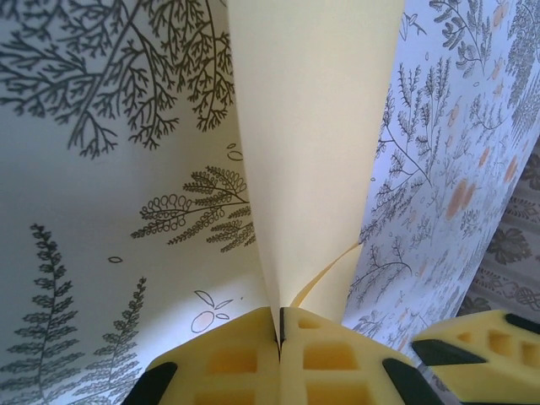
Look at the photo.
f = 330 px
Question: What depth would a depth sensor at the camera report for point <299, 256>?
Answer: 4.5 inches

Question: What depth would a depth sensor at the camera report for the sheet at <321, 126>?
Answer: 4.0 inches

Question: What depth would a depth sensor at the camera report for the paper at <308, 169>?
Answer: 4.1 inches

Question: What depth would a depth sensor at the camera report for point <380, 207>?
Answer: 6.7 inches

